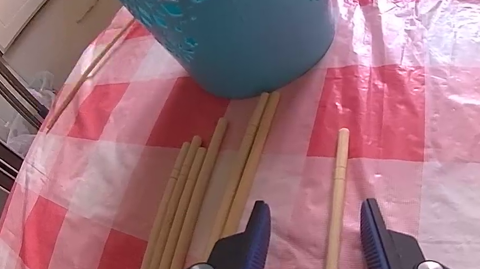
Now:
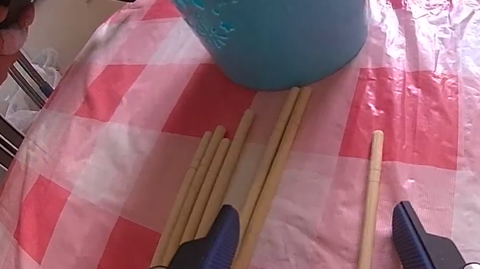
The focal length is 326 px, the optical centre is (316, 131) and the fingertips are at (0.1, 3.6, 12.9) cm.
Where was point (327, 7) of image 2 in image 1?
[284, 13]
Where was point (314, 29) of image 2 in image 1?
[275, 35]
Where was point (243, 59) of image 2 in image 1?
[211, 70]
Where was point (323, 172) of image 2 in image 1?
[292, 172]
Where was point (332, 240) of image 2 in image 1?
[301, 238]
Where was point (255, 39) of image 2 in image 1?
[219, 50]
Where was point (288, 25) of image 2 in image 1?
[247, 34]
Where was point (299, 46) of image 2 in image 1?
[262, 53]
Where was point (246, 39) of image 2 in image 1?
[210, 51]
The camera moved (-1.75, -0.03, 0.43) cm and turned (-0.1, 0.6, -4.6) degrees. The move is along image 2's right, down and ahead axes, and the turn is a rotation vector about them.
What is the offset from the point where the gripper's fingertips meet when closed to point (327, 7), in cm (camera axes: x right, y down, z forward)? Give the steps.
In image 1: (284, 13)
Lens distortion: small
Without the rotation = (284, 13) rotated by (0.1, -0.6, 4.6) degrees = (290, 10)
Shift in x = 290 - 327 = -37 px
Pixels from centre = 290 - 316 = -26 px
Depth = (focal length * move right - pixels from centre * move ahead) / shift = (326 * (-1.75) - (-26) * 0.43) / (-37) = (-570.5 - (-11.18)) / (-37) = -559.32 / (-37) = 15.1 cm
Right of the camera ~ 0.5 cm
Down from the camera ~ -6.1 cm
From the fingertips = (right, down, depth) - fingertips = (0.5, -6.1, 15.1) - (0.1, 3.6, 12.9) = (0.4, -9.7, 2.2) cm
Between the fingers? no
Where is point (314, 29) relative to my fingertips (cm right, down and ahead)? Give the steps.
In image 1: (275, 35)
Lens distortion: small
Without the rotation = (275, 35) rotated by (0.1, -0.6, 4.6) degrees = (279, 31)
Shift in x = 279 - 314 = -35 px
Pixels from centre = 279 - 316 = -37 px
Depth = (focal length * move right - pixels from centre * move ahead) / shift = (326 * (-1.75) - (-37) * 0.43) / (-35) = (-570.5 - (-15.91)) / (-35) = -554.59 / (-35) = 15.8 cm
Right of the camera ~ -0.1 cm
Down from the camera ~ -5.2 cm
From the fingertips = (right, down, depth) - fingertips = (-0.1, -5.2, 15.8) - (0.1, 3.6, 12.9) = (-0.2, -8.8, 2.9) cm
Between the fingers? no
